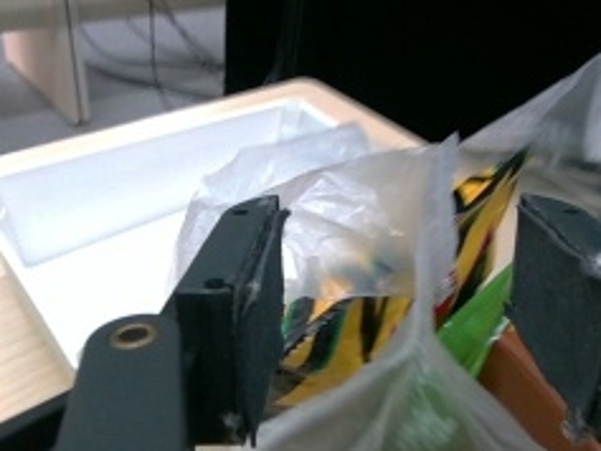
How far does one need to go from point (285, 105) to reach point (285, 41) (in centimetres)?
102.6

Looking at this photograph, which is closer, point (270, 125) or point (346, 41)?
point (270, 125)

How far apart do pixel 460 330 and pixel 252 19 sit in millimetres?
1479

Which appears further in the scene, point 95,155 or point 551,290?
point 95,155

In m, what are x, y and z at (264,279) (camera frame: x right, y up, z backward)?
(-0.005, -0.008, -0.088)

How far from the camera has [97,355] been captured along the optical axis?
0.219 ft

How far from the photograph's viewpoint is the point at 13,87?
199.8cm

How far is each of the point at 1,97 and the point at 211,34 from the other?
81.7cm

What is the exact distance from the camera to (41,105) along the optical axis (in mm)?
1931

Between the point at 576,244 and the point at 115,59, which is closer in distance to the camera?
the point at 576,244

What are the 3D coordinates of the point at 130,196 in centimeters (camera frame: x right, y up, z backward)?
(-14.0, 2.5, -47.4)

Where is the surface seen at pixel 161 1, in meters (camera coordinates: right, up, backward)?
(-0.446, 0.724, -1.788)

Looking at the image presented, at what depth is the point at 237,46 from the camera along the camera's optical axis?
162.3 centimetres

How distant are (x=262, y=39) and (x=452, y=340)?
1.480 m

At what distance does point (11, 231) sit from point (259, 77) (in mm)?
1314

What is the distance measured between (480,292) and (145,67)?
2.202 meters

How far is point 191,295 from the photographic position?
73mm

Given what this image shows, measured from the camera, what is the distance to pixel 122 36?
2264 mm

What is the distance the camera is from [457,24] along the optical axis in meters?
1.123

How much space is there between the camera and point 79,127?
1847mm

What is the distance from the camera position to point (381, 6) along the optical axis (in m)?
1.276

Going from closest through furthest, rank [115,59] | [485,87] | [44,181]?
[44,181] < [485,87] < [115,59]

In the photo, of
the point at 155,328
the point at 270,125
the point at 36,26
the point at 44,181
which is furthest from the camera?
the point at 36,26
